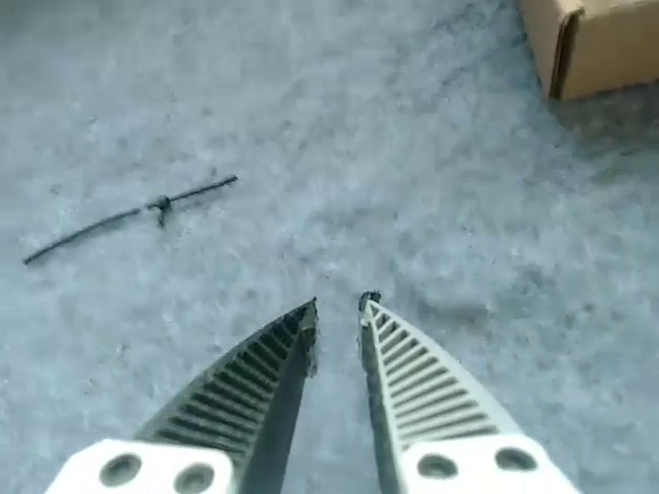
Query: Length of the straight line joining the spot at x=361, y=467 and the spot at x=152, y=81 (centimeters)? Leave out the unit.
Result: 19.0
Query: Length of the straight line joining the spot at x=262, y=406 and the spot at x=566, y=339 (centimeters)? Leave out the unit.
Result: 9.0
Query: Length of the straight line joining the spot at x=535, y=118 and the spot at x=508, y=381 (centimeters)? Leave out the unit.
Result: 8.5
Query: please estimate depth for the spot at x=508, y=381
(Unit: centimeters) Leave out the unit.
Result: 13.4
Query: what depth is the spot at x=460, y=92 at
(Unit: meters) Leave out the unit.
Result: 0.167
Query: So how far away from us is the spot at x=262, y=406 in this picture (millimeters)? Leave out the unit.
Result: 93
